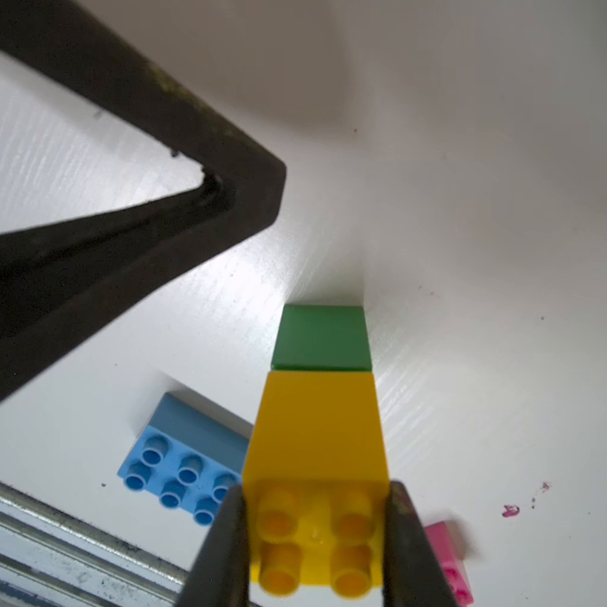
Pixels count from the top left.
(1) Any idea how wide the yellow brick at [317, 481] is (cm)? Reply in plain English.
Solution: Edge to edge, the yellow brick at [317, 481] spans 3.1 cm.
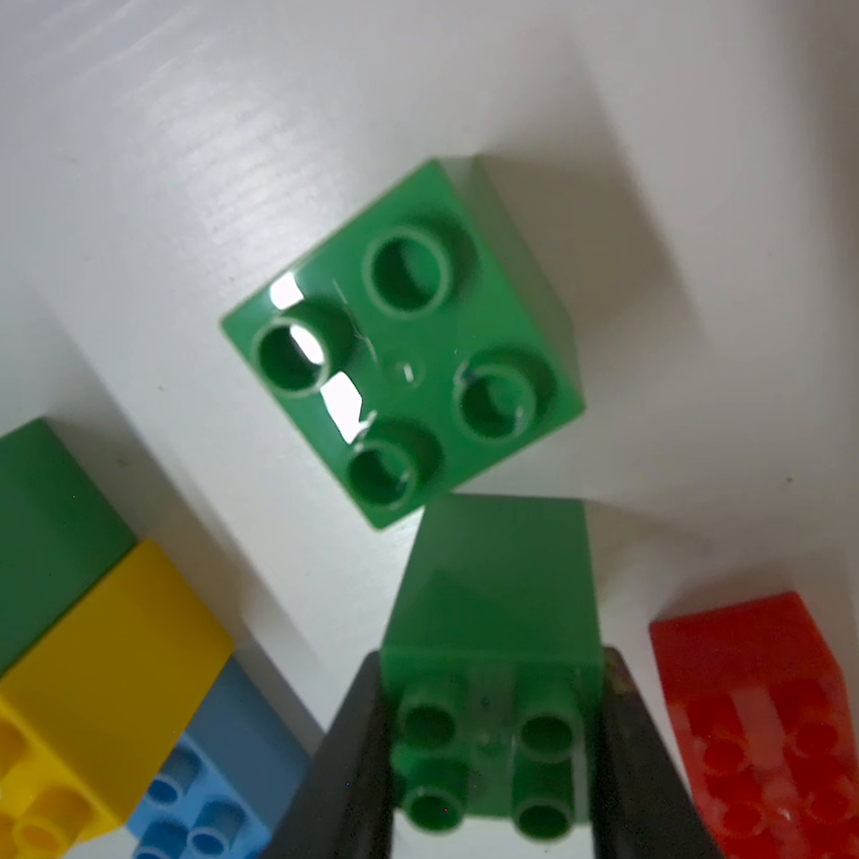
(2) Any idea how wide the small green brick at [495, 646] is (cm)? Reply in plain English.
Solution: Edge to edge, the small green brick at [495, 646] spans 3.1 cm.
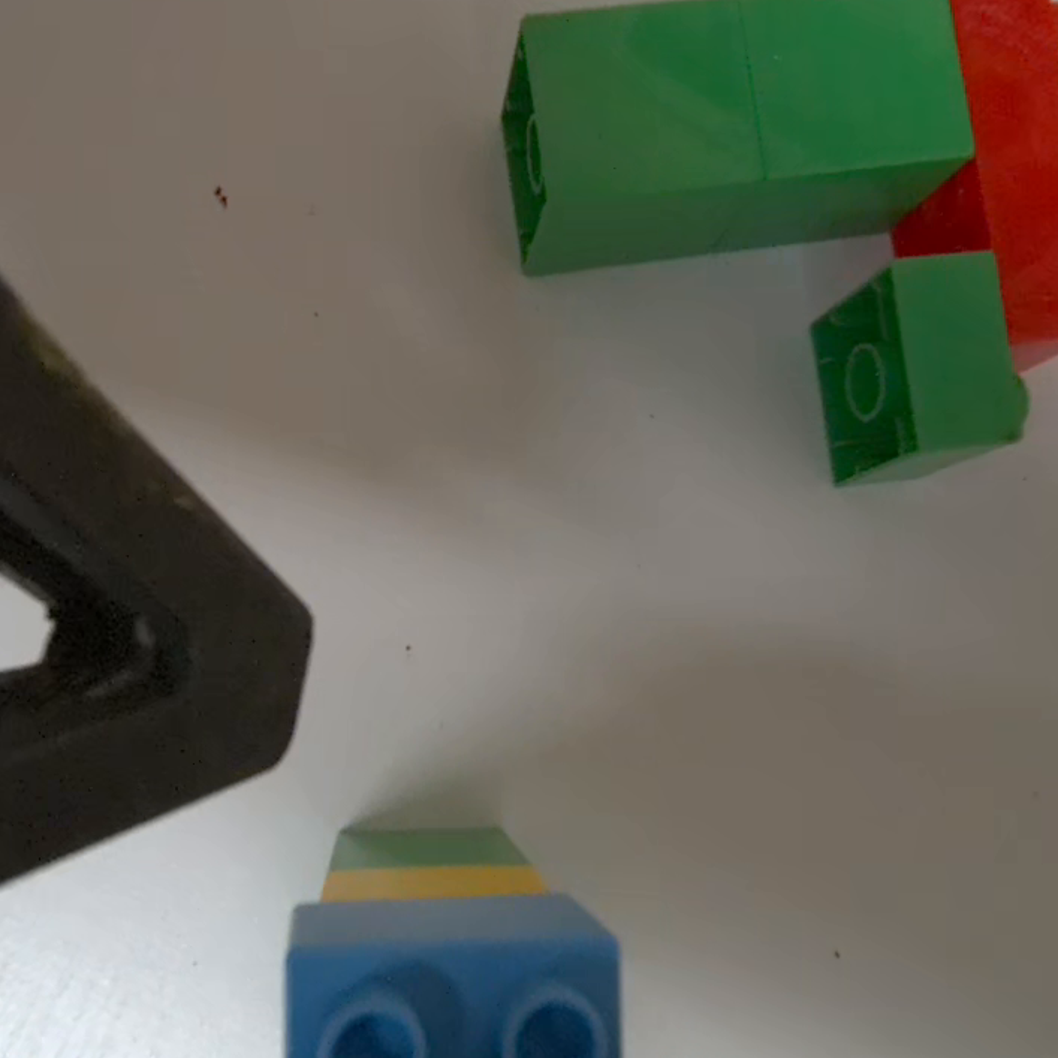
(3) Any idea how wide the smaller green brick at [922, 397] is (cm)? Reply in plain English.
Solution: Edge to edge, the smaller green brick at [922, 397] spans 3.3 cm.
